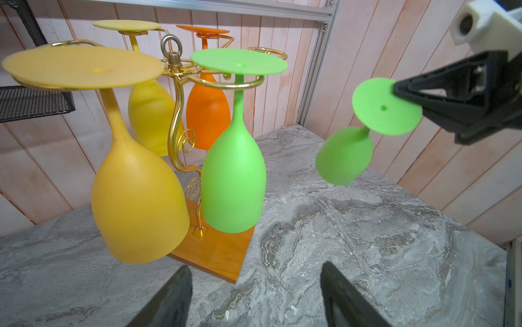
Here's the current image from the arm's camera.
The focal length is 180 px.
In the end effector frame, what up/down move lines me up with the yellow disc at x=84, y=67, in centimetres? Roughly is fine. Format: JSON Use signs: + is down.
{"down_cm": -9}
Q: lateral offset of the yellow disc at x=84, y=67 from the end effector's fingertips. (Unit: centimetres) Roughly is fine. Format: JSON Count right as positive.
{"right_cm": -10}
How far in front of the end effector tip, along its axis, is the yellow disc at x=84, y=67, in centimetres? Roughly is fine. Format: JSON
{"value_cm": 6}
